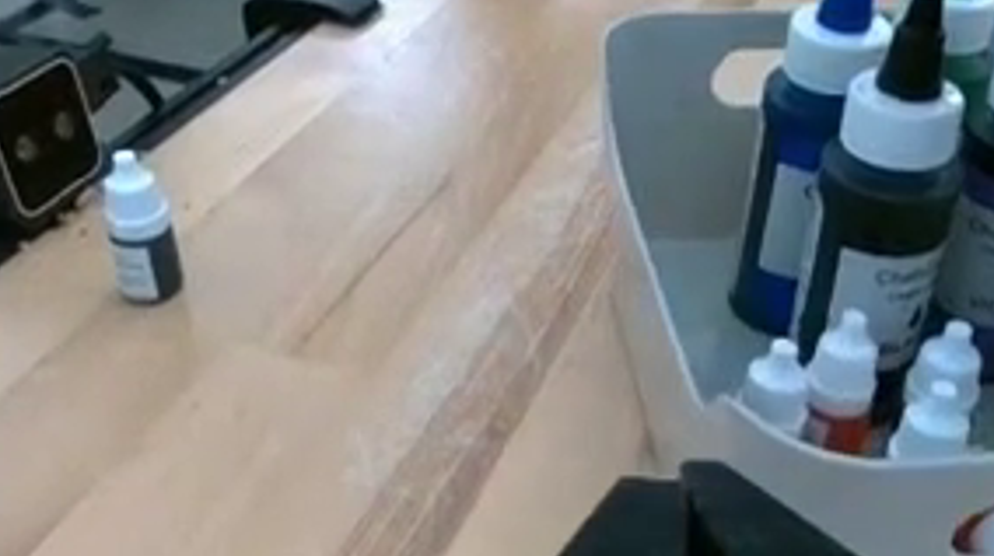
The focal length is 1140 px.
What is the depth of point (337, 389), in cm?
32.3
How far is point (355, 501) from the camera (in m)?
0.290
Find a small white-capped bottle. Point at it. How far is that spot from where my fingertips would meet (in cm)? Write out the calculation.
Where the fingertips would meet: pixel (680, 502), depth ≈ 10.9 cm
Small white-capped bottle: pixel (138, 222), depth ≈ 33.6 cm
Ahead = object depth - fingertip depth = 33.6 - 10.9 = 22.7 cm
Right of the fingertips ≈ -13.8 cm
Down from the fingertips ≈ -4.4 cm
Straight-line distance = √(ahead² + right² + down²) = √(22.7² + (-13.8)² + (-4.4)²) = 26.9 cm
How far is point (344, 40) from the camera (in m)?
0.511
